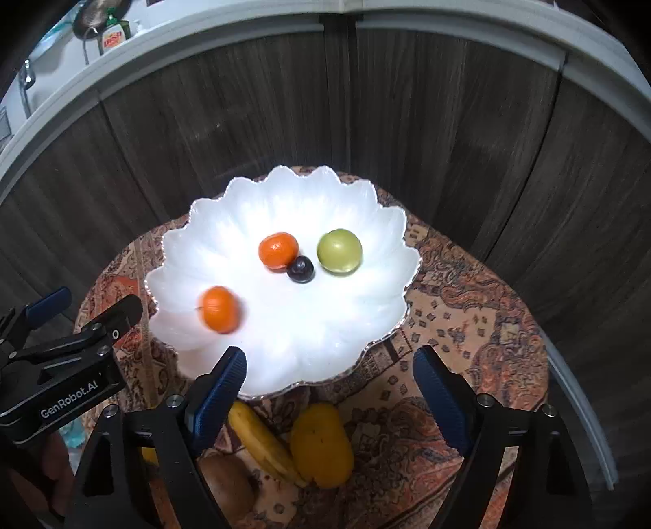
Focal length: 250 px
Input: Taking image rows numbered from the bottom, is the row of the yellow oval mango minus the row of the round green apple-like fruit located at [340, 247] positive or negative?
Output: negative
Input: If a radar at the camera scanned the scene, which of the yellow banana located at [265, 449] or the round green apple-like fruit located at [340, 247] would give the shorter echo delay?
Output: the yellow banana
